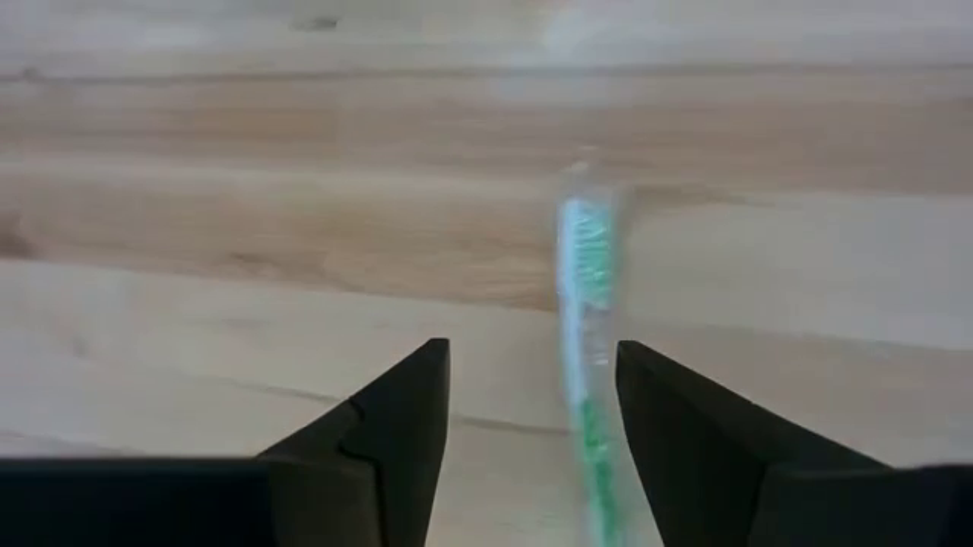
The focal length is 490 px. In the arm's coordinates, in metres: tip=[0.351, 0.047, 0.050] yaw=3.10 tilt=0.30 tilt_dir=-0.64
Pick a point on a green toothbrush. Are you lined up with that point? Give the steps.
Green toothbrush: at (586, 342)
Going straight down, the gripper lands at: (562, 296)
Gap right in the image: about 0.009 m
Gap up in the image: about -0.017 m
Image right, in the arm's axes = (cos(yaw), sin(yaw)) = (cos(3.10), sin(3.10)) = (-0.999, 0.042)
Image up, in the arm's axes = (-sin(yaw), cos(yaw)) = (-0.042, -0.999)
Move = gap right * image right + gap up * image up = 0.009 * (-0.999, 0.042) + (-0.017) * (-0.042, -0.999) = (-0.008, 0.017) m
Goal = tip + move = (0.351, 0.047) + (-0.008, 0.017) = (0.343, 0.064) m
Distance to move = sqrt((-0.008)^2 + 0.017^2) = 0.019 m
Lined up (within 0.02 m)? 0.019 < 0.02, so yes
